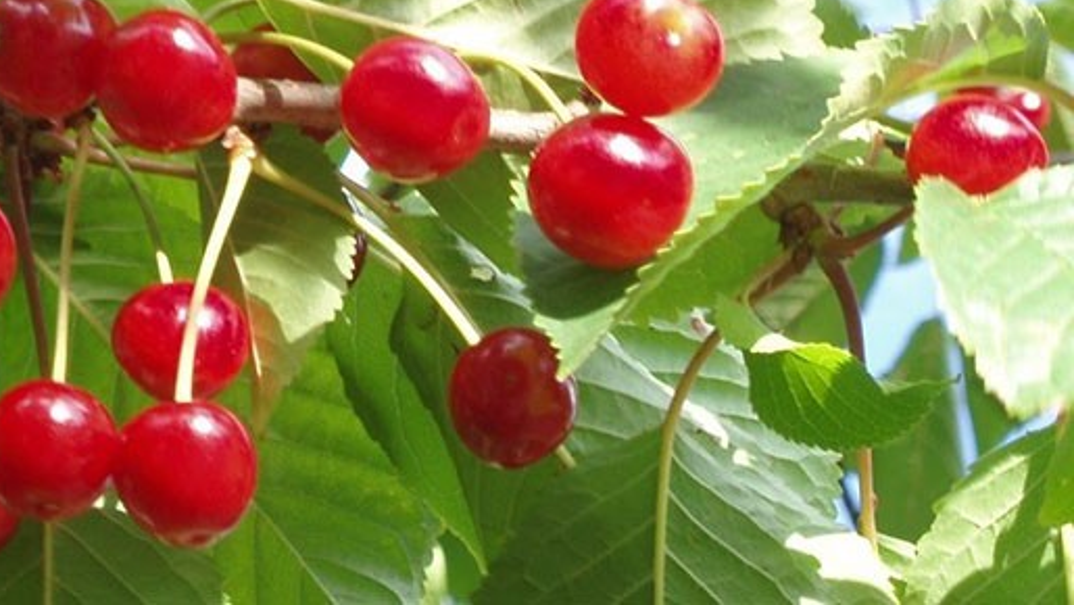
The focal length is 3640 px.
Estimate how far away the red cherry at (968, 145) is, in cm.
50.8
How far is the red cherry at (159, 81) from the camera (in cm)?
50.8
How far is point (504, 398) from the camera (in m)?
0.513
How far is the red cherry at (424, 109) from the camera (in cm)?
50.4
